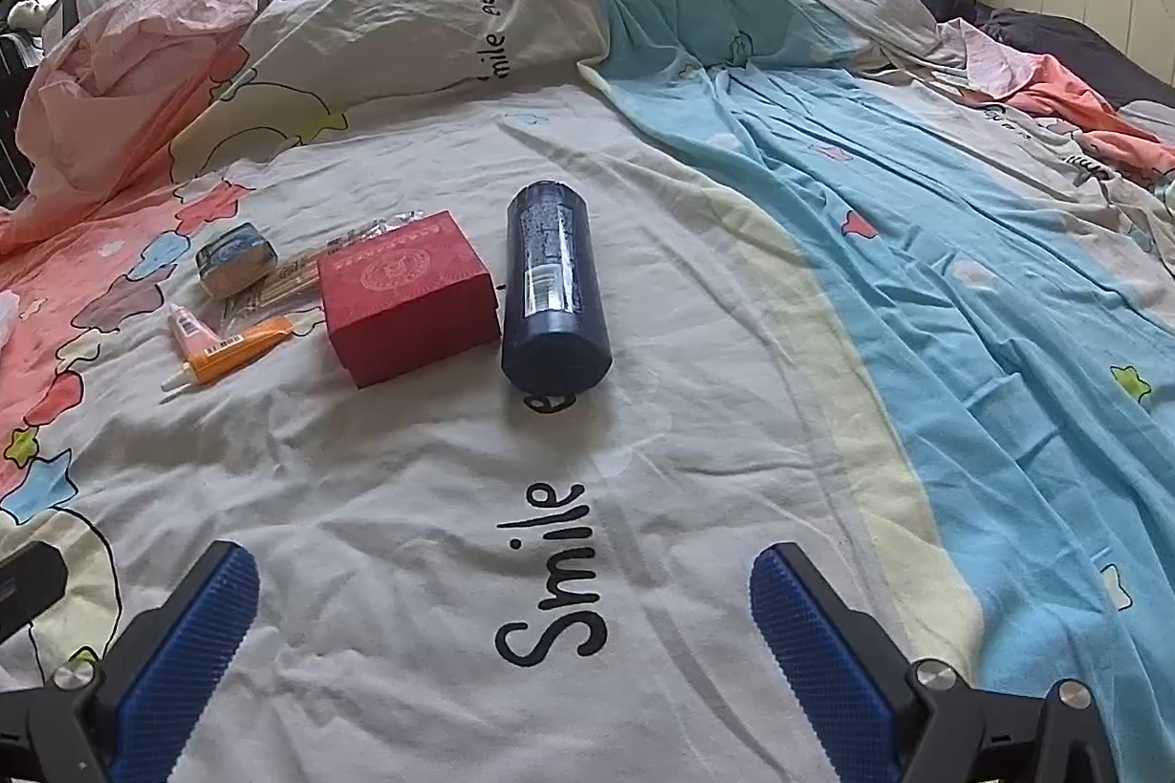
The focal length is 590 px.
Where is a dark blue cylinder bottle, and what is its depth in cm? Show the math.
Position in the image: (554, 290)
Edge pixels: (503, 303), (598, 287)
Apparent span = sqrt((598 - 503)^2 + (303 - 287)^2) = 96 px
Real span: about 4.0 cm
Depth = focal length * real span / apparent span = 590 * 4.0 / 96 = 24.6 cm
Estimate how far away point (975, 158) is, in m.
0.341
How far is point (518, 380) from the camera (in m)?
0.228
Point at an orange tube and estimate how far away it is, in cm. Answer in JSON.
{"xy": [238, 349], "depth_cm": 27.5}
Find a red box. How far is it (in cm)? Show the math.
Position in the image: (408, 309)
Edge pixels: (327, 326), (486, 269)
Apparent span = sqrt((486 - 327)^2 + (326 - 269)^2) = 169 px
Real span: about 6.9 cm
Depth = focal length * real span / apparent span = 590 * 6.9 / 169 = 24.1 cm
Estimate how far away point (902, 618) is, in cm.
14.1
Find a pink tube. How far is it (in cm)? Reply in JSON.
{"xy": [190, 328], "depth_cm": 30.0}
